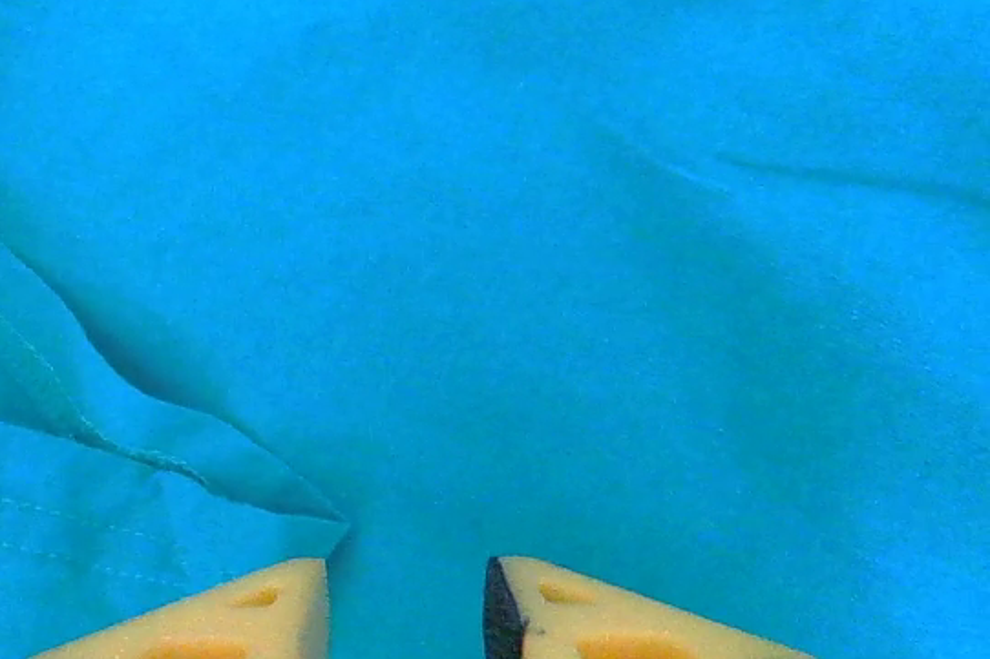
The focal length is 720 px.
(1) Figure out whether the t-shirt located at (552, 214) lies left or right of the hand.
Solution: Hmm, right.
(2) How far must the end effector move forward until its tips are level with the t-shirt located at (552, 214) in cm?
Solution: Still 4.2 centimetres.
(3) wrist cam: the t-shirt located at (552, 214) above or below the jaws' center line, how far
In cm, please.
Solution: Around 3.8 centimetres up, I think.
